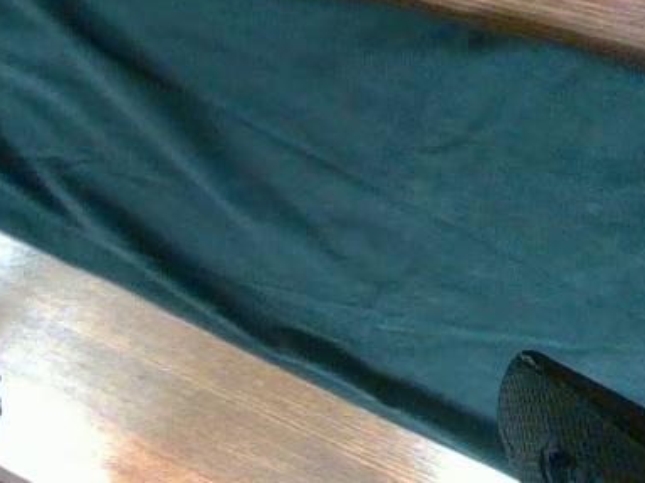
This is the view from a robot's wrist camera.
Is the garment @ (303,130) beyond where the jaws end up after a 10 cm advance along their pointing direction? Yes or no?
Yes.
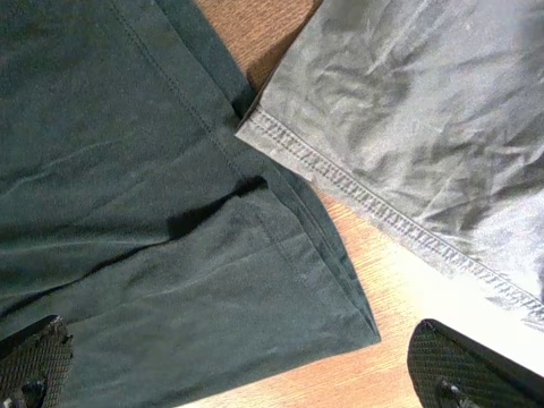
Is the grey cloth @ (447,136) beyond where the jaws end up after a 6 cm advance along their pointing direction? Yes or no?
Yes.
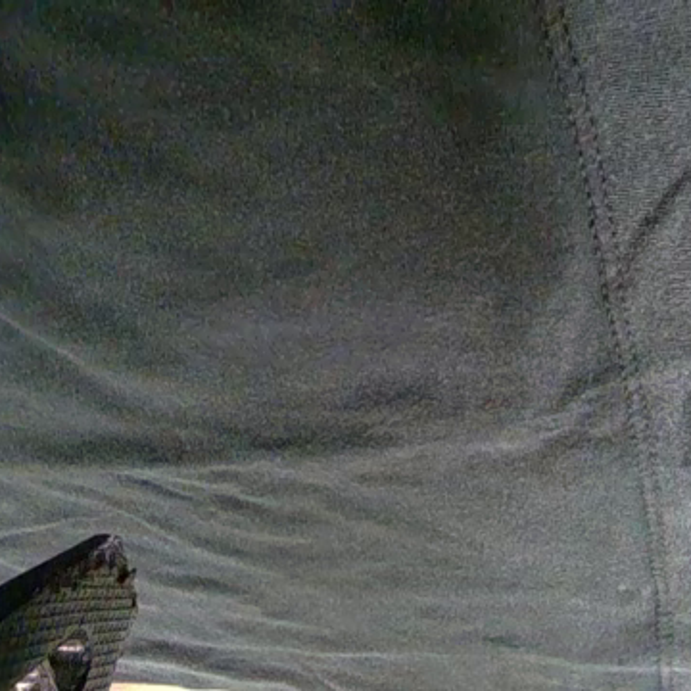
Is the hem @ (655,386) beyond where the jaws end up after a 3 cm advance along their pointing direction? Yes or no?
Yes.
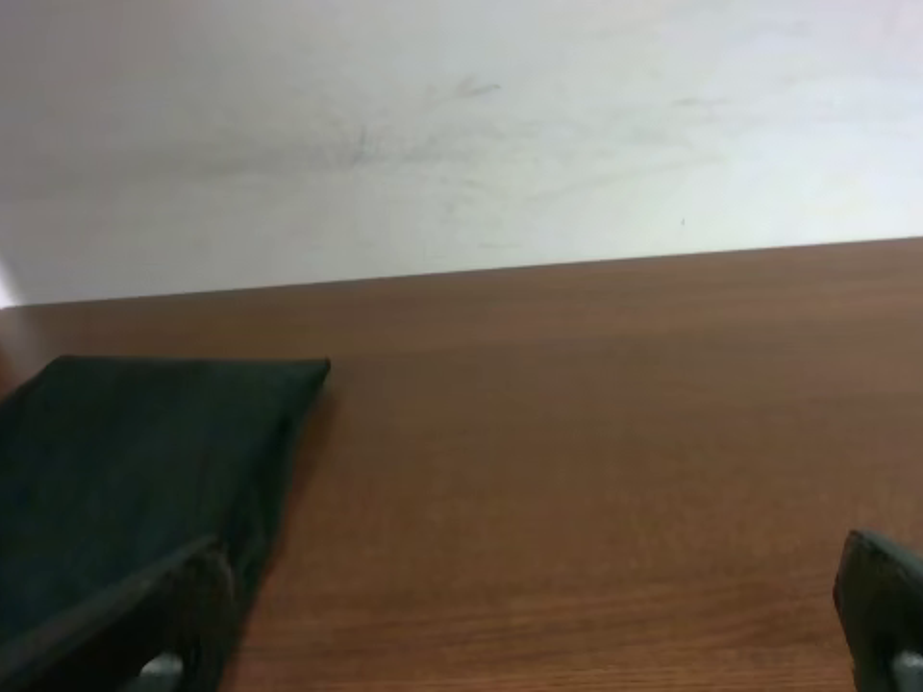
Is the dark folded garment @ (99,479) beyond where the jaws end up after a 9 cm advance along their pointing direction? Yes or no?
Yes.
